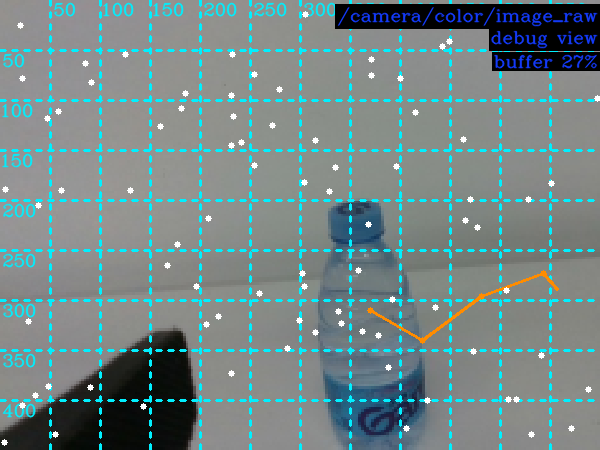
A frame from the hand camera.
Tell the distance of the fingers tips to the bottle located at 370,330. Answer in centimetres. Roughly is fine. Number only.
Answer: 20
